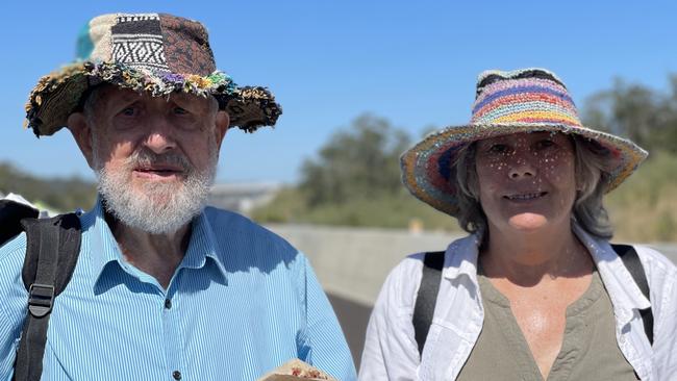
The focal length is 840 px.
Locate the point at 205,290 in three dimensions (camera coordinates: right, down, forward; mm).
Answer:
(-491, 372, 3113)

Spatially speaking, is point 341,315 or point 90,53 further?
point 341,315

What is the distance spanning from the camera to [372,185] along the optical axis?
42344 millimetres

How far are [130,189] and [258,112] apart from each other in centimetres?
67

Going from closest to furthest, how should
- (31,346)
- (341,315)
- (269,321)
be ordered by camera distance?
(31,346) < (269,321) < (341,315)

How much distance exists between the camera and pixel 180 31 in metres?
3.11

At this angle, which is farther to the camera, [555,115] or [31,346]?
[555,115]

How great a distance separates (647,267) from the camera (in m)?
3.46

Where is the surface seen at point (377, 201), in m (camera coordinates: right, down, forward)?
(1.46, 0.41, 31.50)

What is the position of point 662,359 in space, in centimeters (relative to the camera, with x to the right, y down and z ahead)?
(124, 65, 323)

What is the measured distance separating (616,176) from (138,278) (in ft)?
7.26

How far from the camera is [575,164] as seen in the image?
3.61 m

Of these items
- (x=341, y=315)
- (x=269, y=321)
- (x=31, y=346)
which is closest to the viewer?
(x=31, y=346)

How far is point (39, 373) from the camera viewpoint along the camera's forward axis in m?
2.71

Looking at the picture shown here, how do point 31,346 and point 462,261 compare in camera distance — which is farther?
point 462,261

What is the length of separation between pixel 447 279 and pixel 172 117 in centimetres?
134

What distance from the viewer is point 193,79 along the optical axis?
116 inches

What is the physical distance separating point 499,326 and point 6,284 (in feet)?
6.10

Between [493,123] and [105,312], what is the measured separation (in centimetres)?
169

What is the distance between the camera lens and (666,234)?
45.6 feet

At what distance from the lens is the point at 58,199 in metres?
35.0

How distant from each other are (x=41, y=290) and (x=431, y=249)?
810cm

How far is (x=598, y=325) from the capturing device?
3332 mm
